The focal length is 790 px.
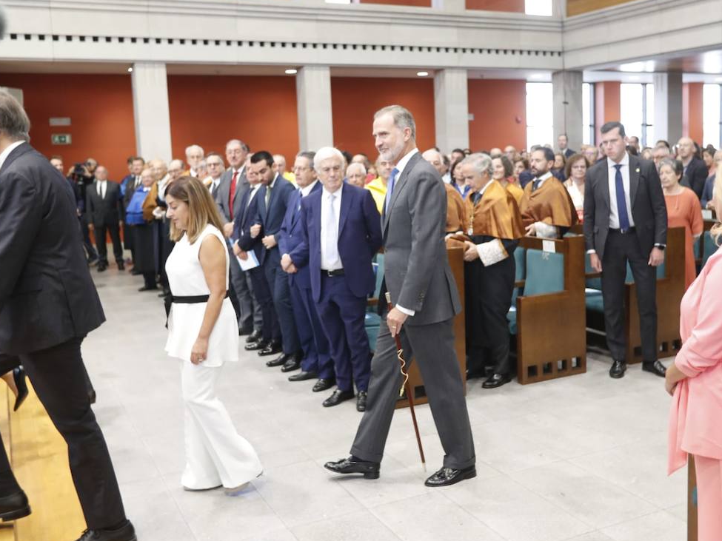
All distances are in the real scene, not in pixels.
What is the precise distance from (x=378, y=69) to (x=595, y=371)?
1060 cm

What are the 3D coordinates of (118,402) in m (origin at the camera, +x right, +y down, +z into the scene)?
(-1.65, 0.90, 5.56)

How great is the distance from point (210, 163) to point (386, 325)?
450 cm

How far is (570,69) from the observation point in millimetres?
15879

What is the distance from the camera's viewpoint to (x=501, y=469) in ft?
13.0

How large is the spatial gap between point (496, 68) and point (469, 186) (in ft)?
30.9

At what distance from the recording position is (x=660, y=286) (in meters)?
5.83

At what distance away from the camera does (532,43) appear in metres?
15.5

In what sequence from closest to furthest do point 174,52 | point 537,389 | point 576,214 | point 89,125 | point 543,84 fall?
point 537,389, point 576,214, point 174,52, point 89,125, point 543,84

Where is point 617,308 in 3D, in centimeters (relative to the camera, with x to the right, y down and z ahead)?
(182, 27, 554)

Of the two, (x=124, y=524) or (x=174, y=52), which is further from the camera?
(x=174, y=52)

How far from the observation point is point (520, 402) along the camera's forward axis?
5020 millimetres

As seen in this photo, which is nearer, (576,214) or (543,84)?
(576,214)

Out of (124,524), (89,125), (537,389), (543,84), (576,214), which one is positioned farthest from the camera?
(543,84)

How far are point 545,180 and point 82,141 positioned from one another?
11578 millimetres

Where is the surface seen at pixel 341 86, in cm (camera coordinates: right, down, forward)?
(-43, -397, 1711)

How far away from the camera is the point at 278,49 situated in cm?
1388

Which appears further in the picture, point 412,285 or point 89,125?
point 89,125

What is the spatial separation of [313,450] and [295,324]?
1.85 metres

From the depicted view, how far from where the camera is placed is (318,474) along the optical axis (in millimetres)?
4087

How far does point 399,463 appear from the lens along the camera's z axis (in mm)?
4152

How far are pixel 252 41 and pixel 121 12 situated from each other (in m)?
2.14

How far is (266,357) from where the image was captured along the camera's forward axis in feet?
21.7
